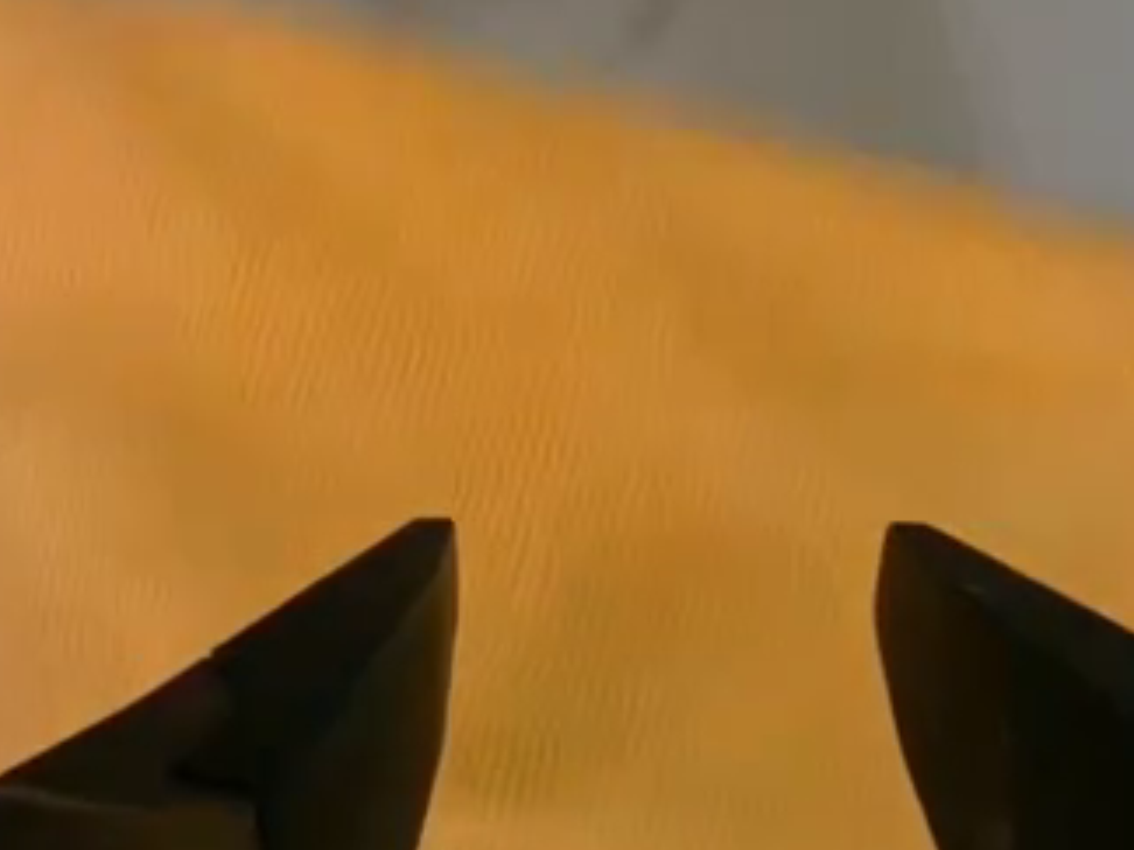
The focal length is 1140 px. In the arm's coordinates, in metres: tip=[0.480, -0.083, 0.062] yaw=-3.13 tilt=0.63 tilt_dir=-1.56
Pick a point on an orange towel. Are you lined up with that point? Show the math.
Orange towel: at (78, 285)
Spot straight below the gripper: (644, 619)
Gap right in the image ≈ -0.087 m
Gap up in the image ≈ 0.051 m
Image right, in the arm's axes = (cos(yaw), sin(yaw)) = (cos(-3.13), sin(-3.13)) = (-1.000, -0.012)
Image up, in the arm's axes = (-sin(yaw), cos(yaw)) = (0.012, -1.000)
Move = gap right · image right + gap up · image up = -0.087 · (-1.000, -0.012) + 0.051 · (0.012, -1.000) = (0.088, -0.050) m
New position = tip + move = (0.480, -0.083) + (0.088, -0.050) = (0.568, -0.133) m
Length of the move = √(0.088² + (-0.050)²) = 0.101 m
Lined up (within 0.02 m)? 0.101 ≥ 0.02, so no
